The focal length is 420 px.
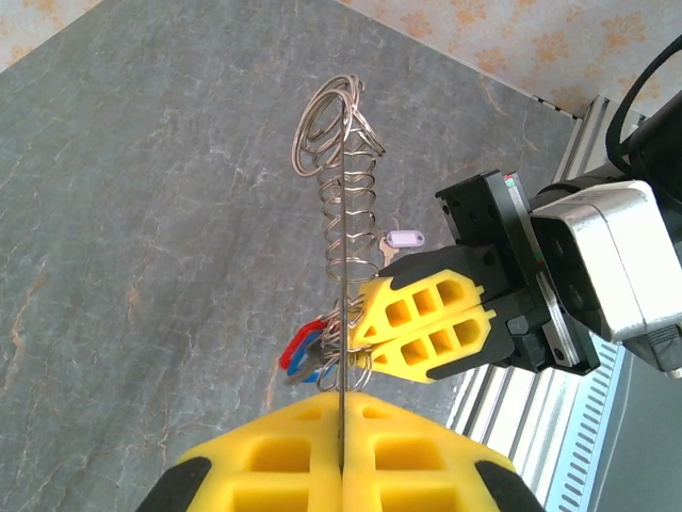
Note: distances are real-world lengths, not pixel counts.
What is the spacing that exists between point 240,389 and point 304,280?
0.446 ft

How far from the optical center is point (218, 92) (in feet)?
1.889

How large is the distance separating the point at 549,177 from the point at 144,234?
536 millimetres

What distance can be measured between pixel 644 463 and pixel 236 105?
0.642 meters

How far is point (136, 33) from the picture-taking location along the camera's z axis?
60.3 centimetres

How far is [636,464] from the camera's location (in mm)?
438

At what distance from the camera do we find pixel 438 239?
52.2 centimetres

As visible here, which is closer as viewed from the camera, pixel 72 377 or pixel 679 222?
pixel 679 222

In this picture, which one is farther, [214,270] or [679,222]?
[214,270]

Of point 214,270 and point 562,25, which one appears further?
point 562,25

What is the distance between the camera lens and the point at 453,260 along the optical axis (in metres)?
0.181

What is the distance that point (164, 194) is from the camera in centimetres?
50.2

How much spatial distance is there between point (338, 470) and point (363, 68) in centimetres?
65.0

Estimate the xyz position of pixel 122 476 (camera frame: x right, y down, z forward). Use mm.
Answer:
(-195, 200, 379)

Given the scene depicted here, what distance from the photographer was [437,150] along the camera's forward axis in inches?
22.83

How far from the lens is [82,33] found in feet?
1.938

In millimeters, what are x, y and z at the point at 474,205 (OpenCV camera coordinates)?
(64, -24, 194)
